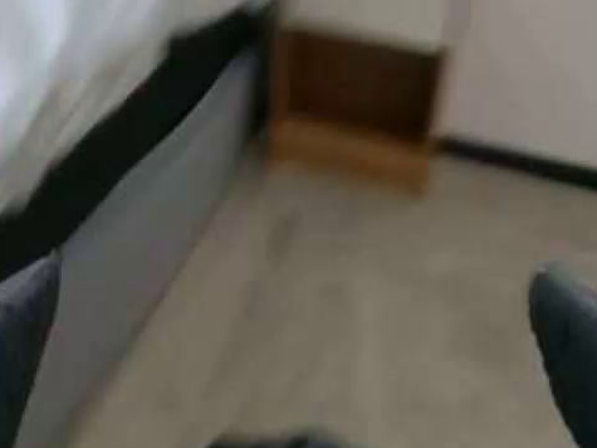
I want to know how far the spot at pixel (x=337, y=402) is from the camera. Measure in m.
0.915
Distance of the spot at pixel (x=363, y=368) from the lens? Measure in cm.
98.8
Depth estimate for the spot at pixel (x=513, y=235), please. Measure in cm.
144.2
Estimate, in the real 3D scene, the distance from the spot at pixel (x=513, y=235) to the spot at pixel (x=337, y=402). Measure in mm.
702
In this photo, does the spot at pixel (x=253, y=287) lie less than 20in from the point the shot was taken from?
Nope
